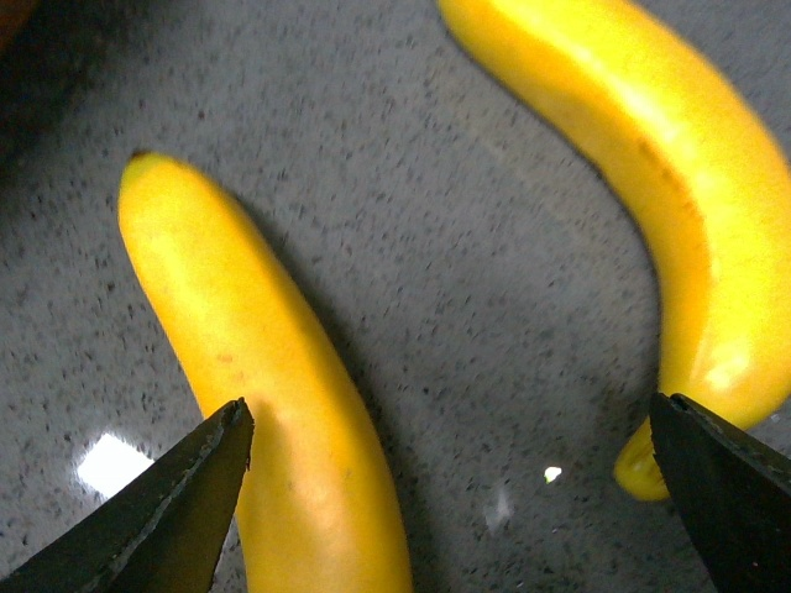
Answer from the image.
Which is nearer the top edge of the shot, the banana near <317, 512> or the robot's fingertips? The robot's fingertips are nearer the top of the shot than the banana near <317, 512>.
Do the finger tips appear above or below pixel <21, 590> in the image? The finger tips appear above pixel <21, 590> in the image.
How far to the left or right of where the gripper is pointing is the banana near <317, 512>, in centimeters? 2.6 centimetres to the left, roughly.
